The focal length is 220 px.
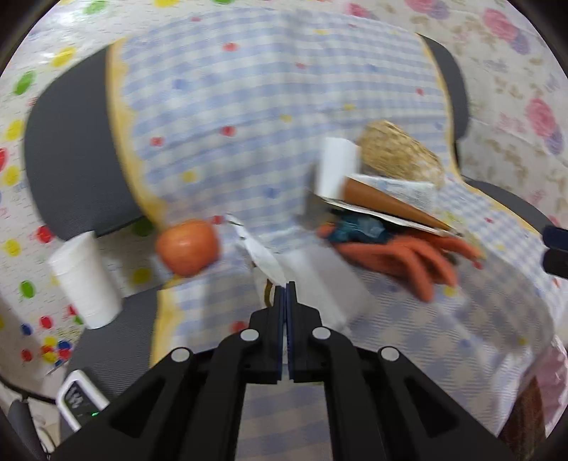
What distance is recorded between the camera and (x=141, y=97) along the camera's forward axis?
17.2cm

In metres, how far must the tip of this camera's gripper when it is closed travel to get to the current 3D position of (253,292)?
0.09

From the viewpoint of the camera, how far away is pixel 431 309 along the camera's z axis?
14.5 cm

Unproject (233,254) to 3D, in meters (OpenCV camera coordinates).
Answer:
(-0.065, 0.020, 0.285)

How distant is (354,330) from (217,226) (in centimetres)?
22.4

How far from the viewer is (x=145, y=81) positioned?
166 millimetres

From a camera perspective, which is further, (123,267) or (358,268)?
(123,267)

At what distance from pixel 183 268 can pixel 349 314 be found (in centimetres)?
18.6

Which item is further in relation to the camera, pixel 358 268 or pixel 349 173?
pixel 349 173

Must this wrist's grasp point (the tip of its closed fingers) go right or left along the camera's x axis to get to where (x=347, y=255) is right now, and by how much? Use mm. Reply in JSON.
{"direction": "right", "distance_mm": 60}

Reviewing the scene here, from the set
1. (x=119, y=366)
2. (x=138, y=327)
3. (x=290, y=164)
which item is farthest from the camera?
(x=290, y=164)

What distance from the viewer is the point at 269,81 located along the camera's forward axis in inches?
8.24

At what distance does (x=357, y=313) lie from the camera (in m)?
0.16

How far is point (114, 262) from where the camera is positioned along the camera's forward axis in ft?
1.15

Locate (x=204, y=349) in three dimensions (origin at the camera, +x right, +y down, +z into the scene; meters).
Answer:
(-0.069, 0.097, 0.165)

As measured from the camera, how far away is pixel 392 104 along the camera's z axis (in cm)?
27.6

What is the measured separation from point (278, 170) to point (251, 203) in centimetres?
5.7

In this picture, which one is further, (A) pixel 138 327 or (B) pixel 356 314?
(A) pixel 138 327

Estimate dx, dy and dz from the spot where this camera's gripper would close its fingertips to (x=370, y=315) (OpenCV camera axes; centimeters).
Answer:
(7.1, 2.7, 2.9)

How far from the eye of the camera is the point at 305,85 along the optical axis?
234 millimetres

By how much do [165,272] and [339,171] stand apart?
1.346ft

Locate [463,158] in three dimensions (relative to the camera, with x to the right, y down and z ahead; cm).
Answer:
(53.7, -24.1, 45.2)

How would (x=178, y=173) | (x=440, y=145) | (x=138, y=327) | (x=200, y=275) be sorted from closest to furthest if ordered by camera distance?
(x=138, y=327)
(x=178, y=173)
(x=200, y=275)
(x=440, y=145)

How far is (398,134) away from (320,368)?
27.2cm

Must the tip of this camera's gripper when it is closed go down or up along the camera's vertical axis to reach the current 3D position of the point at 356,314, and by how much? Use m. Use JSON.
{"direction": "down", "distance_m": 0.026}

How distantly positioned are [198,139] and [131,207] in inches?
4.62

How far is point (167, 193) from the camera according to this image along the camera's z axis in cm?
23.3
